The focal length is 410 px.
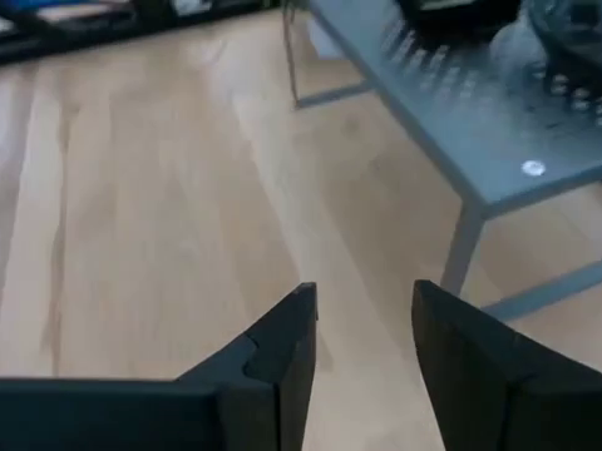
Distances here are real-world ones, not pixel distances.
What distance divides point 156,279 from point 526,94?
0.296 meters

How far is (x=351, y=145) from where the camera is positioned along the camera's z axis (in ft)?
1.392

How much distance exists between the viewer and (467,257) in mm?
202

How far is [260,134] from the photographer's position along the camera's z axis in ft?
1.469

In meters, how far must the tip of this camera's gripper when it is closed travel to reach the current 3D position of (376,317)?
0.204

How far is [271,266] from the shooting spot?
0.339 m

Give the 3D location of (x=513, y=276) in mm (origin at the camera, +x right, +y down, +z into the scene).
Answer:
(169, 40, 313)

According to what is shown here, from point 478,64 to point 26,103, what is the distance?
1.774 ft

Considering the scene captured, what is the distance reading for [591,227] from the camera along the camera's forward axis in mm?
335

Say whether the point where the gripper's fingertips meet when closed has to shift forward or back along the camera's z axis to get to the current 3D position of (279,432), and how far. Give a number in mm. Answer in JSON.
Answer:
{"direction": "back", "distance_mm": 48}

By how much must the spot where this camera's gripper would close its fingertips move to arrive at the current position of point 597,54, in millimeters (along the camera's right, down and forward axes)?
(129, -103, 82)

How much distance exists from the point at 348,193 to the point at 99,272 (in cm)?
22.8

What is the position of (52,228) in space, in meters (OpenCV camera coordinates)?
(-0.231, 0.003, 0.387)

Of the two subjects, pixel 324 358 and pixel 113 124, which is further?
pixel 113 124

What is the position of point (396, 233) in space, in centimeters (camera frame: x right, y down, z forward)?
(8.3, 0.7, 34.9)

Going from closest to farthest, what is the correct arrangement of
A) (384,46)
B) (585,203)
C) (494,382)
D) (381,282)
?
(494,382)
(384,46)
(381,282)
(585,203)

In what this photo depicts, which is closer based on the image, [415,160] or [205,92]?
[415,160]

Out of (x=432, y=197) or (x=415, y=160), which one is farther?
(x=415, y=160)

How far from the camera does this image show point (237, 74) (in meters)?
0.528

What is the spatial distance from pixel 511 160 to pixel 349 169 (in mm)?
230

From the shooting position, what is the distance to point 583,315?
28.7 cm

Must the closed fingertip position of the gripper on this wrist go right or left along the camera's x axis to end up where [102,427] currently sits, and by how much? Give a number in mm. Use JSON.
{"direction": "left", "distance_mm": 34}

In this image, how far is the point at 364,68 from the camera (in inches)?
9.70

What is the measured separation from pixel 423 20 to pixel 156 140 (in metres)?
0.325

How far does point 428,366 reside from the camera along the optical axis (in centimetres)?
9.0

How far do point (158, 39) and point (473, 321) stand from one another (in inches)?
25.67

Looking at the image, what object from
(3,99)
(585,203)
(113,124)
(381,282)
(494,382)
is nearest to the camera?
(494,382)
